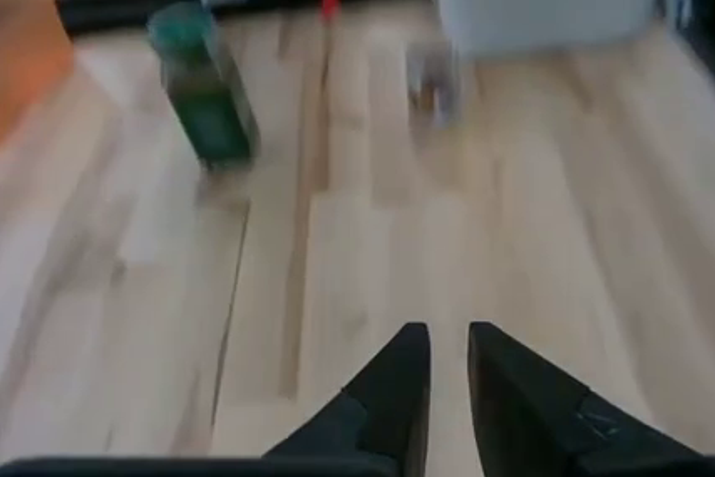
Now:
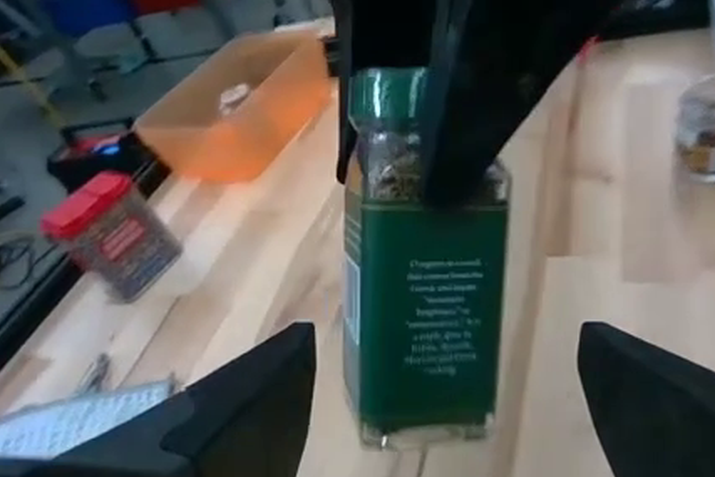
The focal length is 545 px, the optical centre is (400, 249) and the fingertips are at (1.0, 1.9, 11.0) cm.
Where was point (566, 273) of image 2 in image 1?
[329, 208]
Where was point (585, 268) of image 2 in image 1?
[343, 201]
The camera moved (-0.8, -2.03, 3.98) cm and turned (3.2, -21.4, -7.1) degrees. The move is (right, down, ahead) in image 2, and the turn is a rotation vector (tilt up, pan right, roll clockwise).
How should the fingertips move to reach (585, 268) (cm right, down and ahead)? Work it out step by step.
In image 1: (343, 201)
Lens distortion: small
Without the rotation = (343, 201) rotated by (-3.2, 21.4, 7.1) degrees = (555, 237)
Disparity in y = 237 - 268 = -31 px
Pixels from centre = 237 - 249 = -12 px
Depth = (focal length * move down - pixels from centre * move ahead) / disparity = (545 * (-2.03) - (-12) * 3.98) / (-31) = (-1106.35 - (-47.76)) / (-31) = -1058.59 / (-31) = 34.1 cm
Right of the camera = (x - centre x) * depth / focal length = (585 - 400) * 34.1 / 545 = 11.6 cm
Down from the camera = (y - centre y) * depth / focal length = (268 - 249) * 34.1 / 545 = 1.2 cm
From the fingertips = (right, down, depth) - fingertips = (11.6, 1.2, 34.1) - (1.0, 1.9, 11.0) = (10.6, -0.7, 23.1) cm
Between the fingers? no
